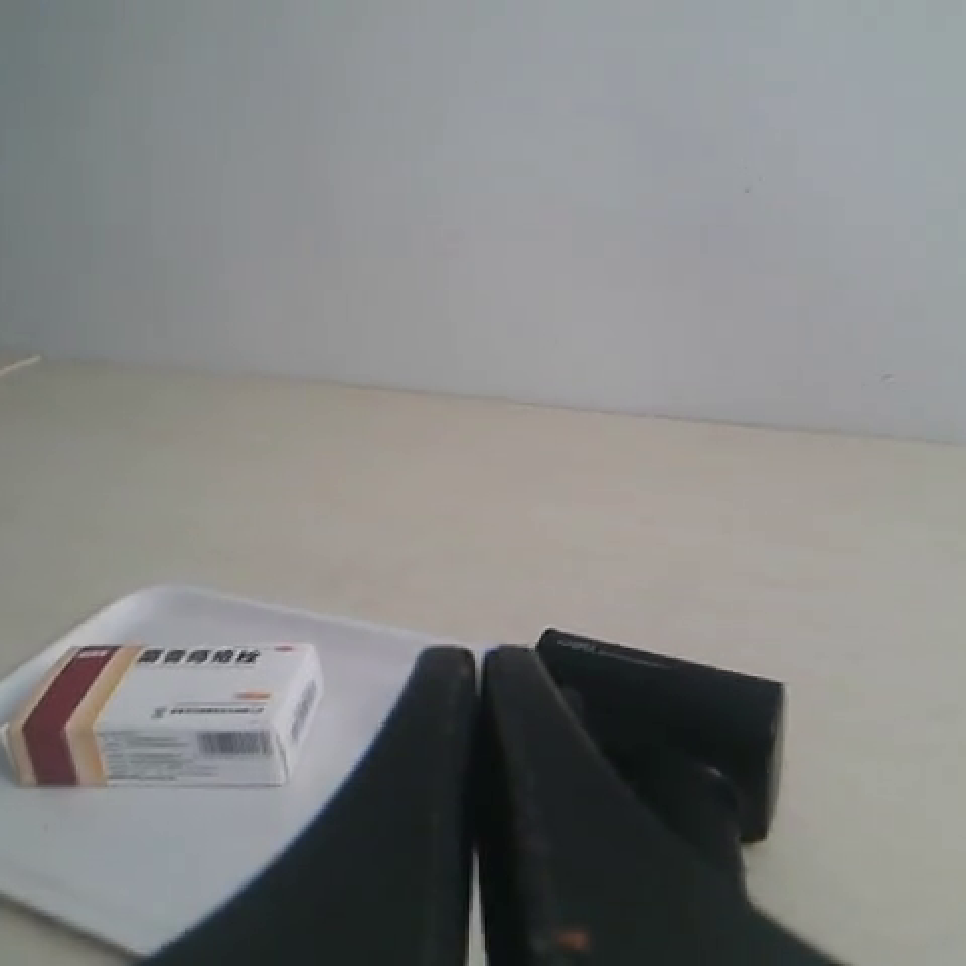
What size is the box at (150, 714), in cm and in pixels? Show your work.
Actual size ~ 12.8 cm
Edges: (19, 714), (314, 714)
Size in the image = 314 - 19 = 295 px
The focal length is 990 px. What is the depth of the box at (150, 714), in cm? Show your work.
Distance from the camera = focal length * actual size / size in the image = 990 * 12.8 / 295 = 43.0 cm
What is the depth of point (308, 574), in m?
0.59
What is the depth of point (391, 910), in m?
0.07
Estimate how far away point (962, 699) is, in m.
0.43
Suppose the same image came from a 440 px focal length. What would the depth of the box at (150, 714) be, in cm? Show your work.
Distance from the camera = focal length * actual size / size in the image = 440 * 12.8 / 295 = 19.1 cm
